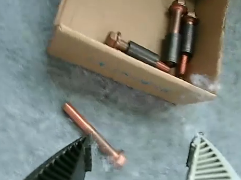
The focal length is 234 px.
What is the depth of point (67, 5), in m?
0.230
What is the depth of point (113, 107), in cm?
23.3
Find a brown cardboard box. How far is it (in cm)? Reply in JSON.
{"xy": [110, 65], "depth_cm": 20.0}
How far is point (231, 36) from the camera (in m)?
0.308
